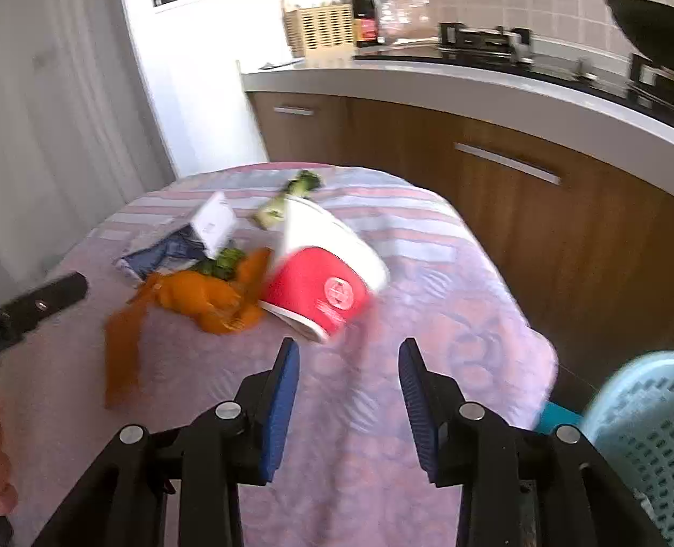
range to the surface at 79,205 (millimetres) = 864
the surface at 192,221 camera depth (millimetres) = 234
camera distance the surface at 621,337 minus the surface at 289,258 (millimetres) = 112
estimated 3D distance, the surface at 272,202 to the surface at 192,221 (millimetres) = 114
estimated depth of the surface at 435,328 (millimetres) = 220
